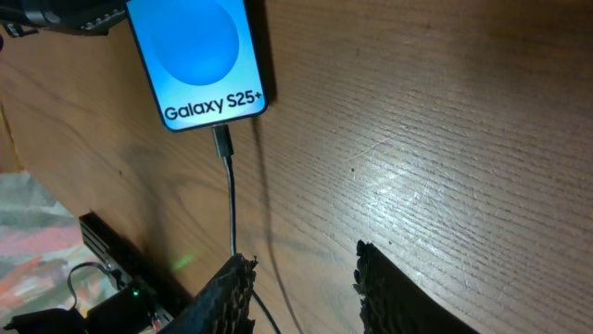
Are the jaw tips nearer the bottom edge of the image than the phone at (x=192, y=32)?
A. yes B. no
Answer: A
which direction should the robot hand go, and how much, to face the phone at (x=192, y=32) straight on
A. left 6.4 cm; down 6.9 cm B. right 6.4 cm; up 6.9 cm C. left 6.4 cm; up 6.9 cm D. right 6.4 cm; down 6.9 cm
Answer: C
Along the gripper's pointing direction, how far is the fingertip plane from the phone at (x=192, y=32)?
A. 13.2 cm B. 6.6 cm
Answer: A
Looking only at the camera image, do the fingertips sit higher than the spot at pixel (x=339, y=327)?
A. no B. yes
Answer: B
